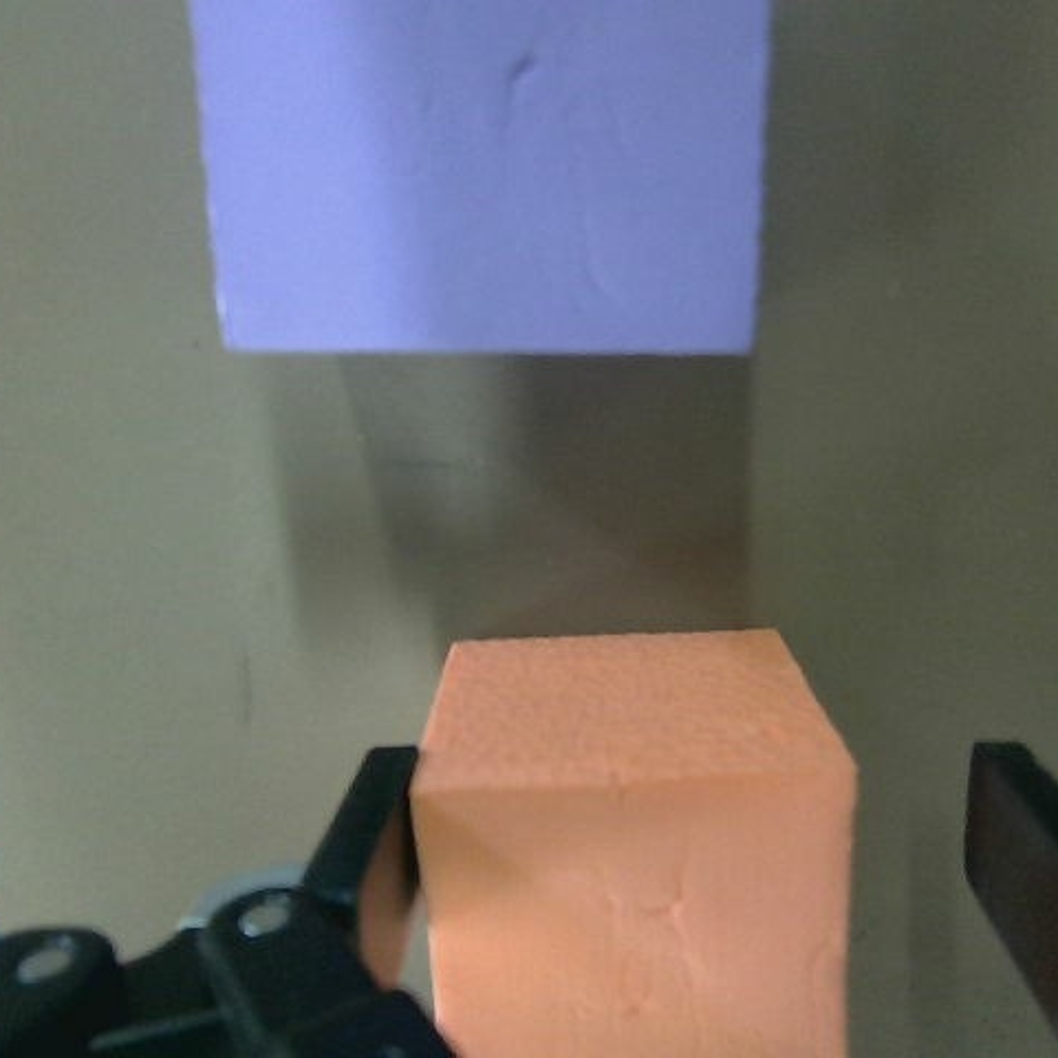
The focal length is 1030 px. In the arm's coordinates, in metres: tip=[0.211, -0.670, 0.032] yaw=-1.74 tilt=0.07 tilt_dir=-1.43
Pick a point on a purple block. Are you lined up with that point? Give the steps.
Purple block: at (444, 175)
Spot straight below the gripper: (696, 776)
Error right in the picture ~ -0.031 m
Error up in the picture ~ 0.085 m
Picture right, in the arm's axes = (cos(yaw), sin(yaw)) = (cos(-1.74), sin(-1.74)) = (-0.168, -0.986)
Picture up, in the arm's axes = (-sin(yaw), cos(yaw)) = (0.986, -0.168)
Move = error right * picture right + error up * picture up = -0.031 * (-0.168, -0.986) + 0.085 * (0.986, -0.168) = (0.089, 0.016) m
New position = tip + move = (0.211, -0.670) + (0.089, 0.016) = (0.300, -0.654) m
Length of the move = sqrt(0.089**2 + 0.016**2) = 0.090 m
Lined up (within 0.02 m)? 0.090 >= 0.02, so no
